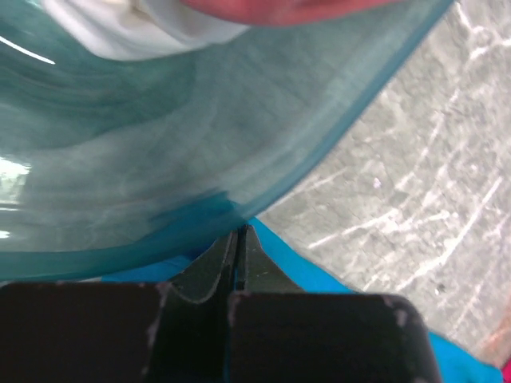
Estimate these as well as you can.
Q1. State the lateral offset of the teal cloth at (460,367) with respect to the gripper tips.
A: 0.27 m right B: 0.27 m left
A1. A

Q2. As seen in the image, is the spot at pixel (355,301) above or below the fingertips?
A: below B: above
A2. A

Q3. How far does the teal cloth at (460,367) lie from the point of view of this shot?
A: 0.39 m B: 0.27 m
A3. A

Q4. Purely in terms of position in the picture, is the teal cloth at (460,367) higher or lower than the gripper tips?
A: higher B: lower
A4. B

